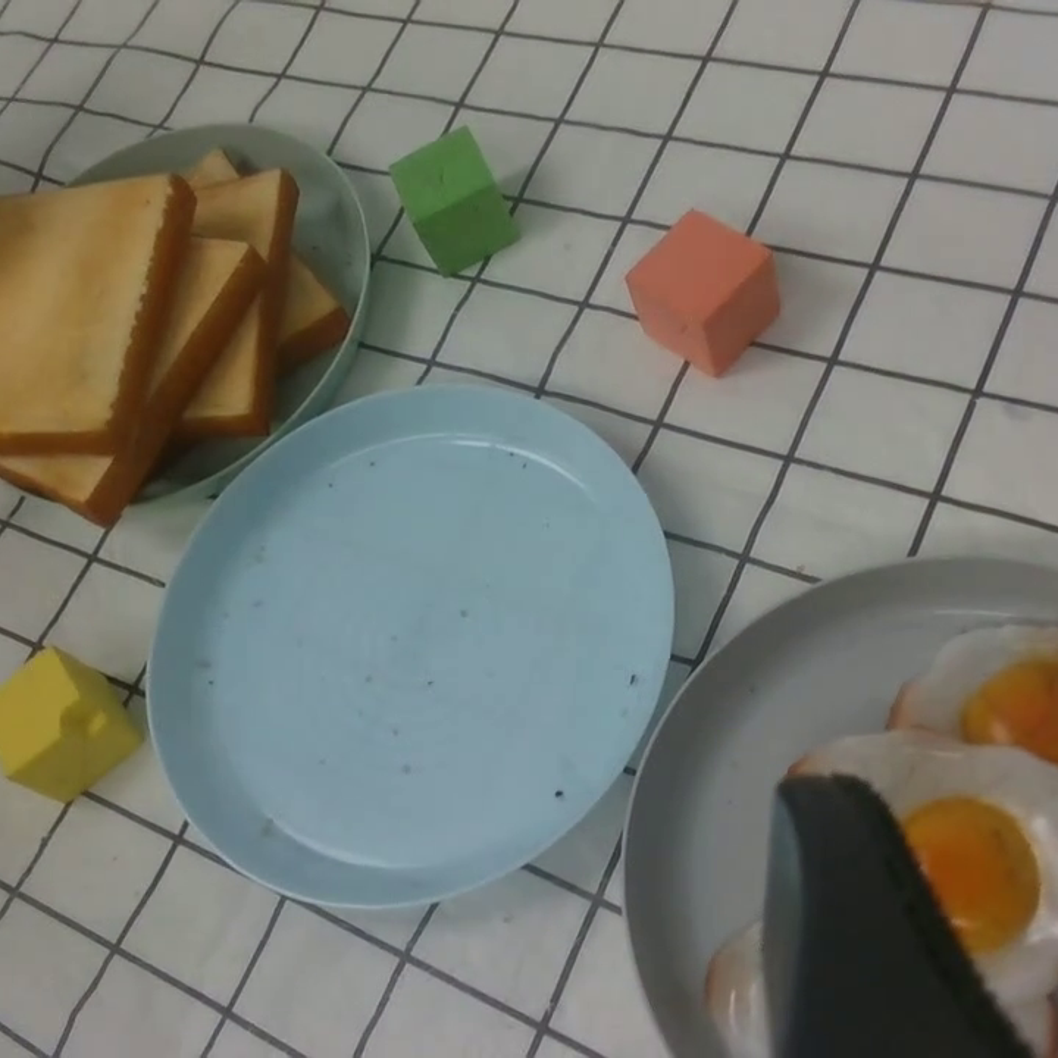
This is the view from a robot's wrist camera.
Question: If the screen darkens row by row starting at the bottom, which of the yellow block located at 59,729 or the green cube located at 444,185 goes dark first?
1: the yellow block
2: the green cube
Answer: 1

Question: A case fits the green cube located at 444,185 snugly. Would there be room to spare if the round light-blue speckled plate located at 412,641 were put in it instead?
1: yes
2: no
Answer: 2

Question: Suppose the robot wants the yellow block located at 59,729 to leave its view as fast as possible. Should it rotate the camera right or left?
1: right
2: left
Answer: 1

Question: If you stuck a marker halfway between the green cube located at 444,185 and the yellow block located at 59,729, which side of the marker would the green cube located at 444,185 be on, right or left?
1: right
2: left
Answer: 1

Question: To describe the yellow block located at 59,729 compared to the round light-blue speckled plate located at 412,641 in real life, which word is inaccurate, smaller or bigger?
1: bigger
2: smaller
Answer: 1

